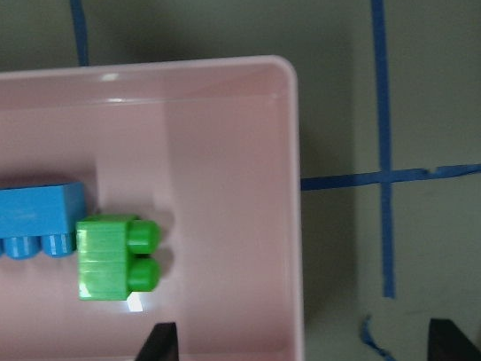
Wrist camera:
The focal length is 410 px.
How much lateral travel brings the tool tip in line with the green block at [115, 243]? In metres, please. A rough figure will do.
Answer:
Left 0.13 m
